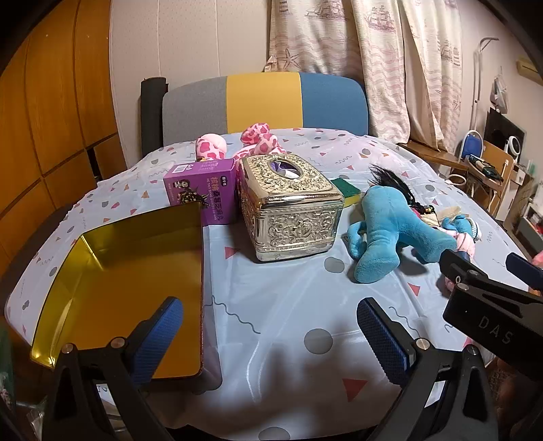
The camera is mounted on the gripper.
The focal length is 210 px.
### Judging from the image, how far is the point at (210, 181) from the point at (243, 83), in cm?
87.7 centimetres or so.

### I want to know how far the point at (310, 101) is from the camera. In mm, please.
Estimated at 881 millimetres.

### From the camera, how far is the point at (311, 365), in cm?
It's 17.7 centimetres away.

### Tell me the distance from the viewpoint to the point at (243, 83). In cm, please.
About 84.8 centimetres.

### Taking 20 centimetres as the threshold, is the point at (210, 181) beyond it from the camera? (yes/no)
Yes

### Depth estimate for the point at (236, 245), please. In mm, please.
322 millimetres or so.

